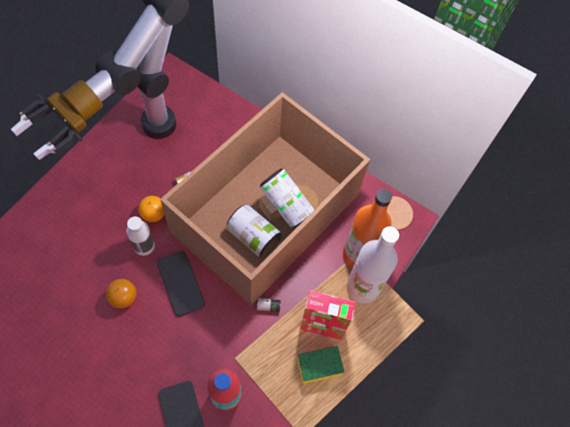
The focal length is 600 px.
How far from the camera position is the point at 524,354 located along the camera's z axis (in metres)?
2.197

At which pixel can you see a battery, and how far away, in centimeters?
(268, 304), 131.8 centimeters

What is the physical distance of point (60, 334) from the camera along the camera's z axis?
1293mm

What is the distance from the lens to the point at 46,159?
8.029ft

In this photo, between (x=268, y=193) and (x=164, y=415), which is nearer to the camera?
(x=164, y=415)

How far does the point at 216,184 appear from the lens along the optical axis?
1.414m

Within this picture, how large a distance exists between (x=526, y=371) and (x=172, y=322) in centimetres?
144.1

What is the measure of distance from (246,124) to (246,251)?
0.950ft

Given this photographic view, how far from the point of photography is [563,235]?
2412 millimetres

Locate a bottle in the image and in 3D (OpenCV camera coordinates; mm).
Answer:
(373, 267), at (173, 106, 1177)

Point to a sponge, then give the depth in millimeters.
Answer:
(320, 364), 1255 millimeters

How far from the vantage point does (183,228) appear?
129.0 cm

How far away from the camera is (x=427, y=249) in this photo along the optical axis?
7.735ft

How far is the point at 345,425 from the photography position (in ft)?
6.756

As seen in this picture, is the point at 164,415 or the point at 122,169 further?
the point at 122,169

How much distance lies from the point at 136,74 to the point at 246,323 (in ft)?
1.912

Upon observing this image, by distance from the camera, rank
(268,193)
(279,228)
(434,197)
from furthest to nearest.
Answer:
(434,197)
(279,228)
(268,193)

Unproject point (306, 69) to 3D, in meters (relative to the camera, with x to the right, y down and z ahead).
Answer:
(0.061, -0.405, 1.694)

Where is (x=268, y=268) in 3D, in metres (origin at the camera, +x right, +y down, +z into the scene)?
(-0.033, 0.114, 1.243)

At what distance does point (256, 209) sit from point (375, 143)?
509 mm
